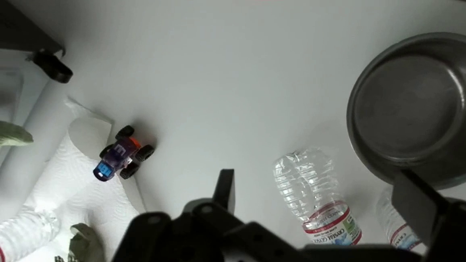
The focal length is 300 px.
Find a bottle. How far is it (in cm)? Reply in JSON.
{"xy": [305, 178], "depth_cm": 37.2}
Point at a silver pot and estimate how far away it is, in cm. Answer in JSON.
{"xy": [430, 105], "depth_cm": 35.8}
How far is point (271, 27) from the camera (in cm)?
38.0
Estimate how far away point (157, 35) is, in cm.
41.1
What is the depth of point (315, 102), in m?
0.388
